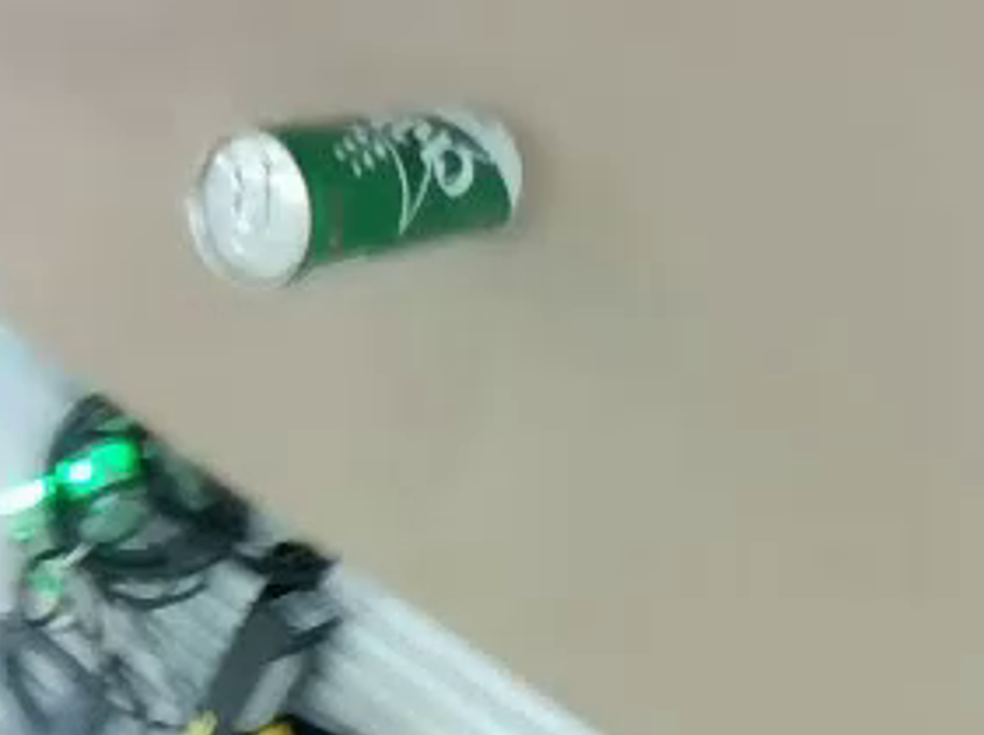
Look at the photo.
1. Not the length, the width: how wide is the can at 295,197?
4.7 centimeters
